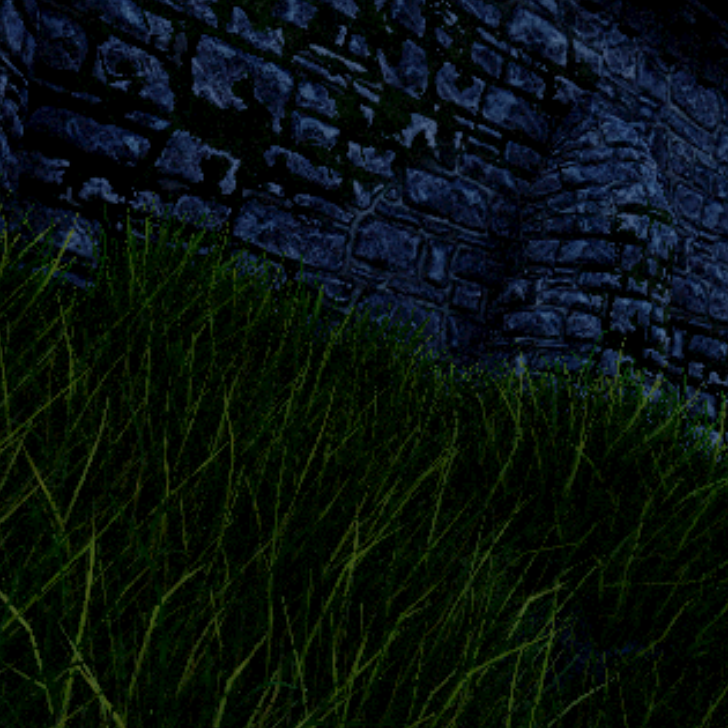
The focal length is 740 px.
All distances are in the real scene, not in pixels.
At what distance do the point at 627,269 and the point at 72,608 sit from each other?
8.27m

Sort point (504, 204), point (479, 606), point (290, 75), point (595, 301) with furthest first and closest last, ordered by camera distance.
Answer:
point (504, 204), point (595, 301), point (290, 75), point (479, 606)

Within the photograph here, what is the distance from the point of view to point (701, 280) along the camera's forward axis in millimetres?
11740

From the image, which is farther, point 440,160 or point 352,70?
point 440,160

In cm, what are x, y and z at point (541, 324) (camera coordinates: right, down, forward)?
(219, -52, 895)

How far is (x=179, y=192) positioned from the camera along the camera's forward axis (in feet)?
24.1

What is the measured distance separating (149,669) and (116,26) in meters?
6.78

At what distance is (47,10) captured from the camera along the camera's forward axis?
658 centimetres

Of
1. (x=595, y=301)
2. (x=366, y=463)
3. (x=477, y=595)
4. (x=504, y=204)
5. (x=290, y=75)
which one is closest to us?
(x=477, y=595)

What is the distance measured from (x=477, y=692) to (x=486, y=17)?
9010mm

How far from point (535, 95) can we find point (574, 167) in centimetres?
122

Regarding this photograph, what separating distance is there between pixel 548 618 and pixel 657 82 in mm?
10624

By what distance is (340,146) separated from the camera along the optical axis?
8192 mm

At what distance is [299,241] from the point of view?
26.4 ft

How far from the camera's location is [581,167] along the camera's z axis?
933 centimetres

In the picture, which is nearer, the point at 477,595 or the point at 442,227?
the point at 477,595

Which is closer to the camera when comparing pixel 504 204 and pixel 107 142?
pixel 107 142

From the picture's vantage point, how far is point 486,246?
369 inches

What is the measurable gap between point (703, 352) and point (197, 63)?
9059 millimetres

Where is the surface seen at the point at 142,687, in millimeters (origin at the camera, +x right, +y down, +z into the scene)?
(-440, 635, 1673)

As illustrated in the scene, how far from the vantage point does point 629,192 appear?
906 cm

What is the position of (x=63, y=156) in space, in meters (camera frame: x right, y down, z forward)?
(-2.73, -1.93, 6.79)

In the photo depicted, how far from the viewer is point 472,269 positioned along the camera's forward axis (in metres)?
9.29
